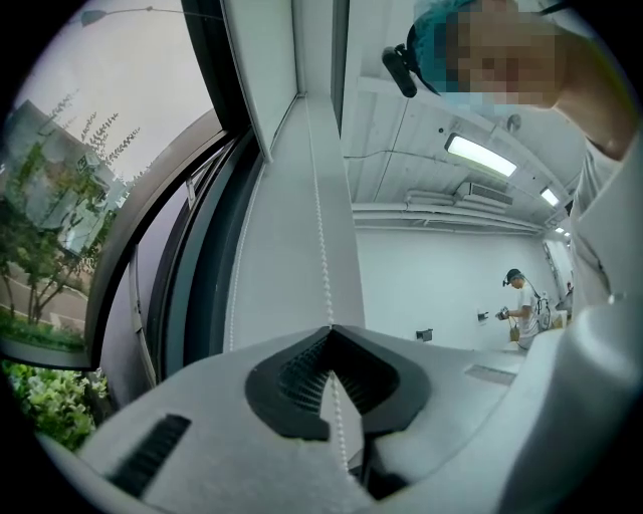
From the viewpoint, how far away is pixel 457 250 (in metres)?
1.933

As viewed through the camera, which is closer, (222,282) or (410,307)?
(222,282)

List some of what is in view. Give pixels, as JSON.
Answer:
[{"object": "person", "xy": [519, 306]}, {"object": "chain", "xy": [319, 231]}, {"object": "free strand", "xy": [233, 301]}]

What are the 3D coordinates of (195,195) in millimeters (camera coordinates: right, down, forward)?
(-269, -127, 247)

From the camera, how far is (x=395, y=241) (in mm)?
2002

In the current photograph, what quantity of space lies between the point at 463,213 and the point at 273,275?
101.59 inches

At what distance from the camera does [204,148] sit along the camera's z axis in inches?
11.30

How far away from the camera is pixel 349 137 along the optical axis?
1.093 meters

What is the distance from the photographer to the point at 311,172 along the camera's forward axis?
355 mm

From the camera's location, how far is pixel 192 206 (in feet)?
0.733

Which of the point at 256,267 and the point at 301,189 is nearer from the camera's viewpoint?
the point at 256,267

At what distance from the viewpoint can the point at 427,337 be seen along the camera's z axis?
1425 millimetres

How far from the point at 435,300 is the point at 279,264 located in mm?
2130

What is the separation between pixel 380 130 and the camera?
1.165 meters

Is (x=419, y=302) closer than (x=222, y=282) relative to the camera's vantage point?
No

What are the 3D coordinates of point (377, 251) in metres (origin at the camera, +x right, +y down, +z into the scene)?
(0.695, -0.059, 1.947)

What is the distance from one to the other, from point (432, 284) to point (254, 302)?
7.153 ft

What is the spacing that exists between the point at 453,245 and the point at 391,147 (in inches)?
69.96
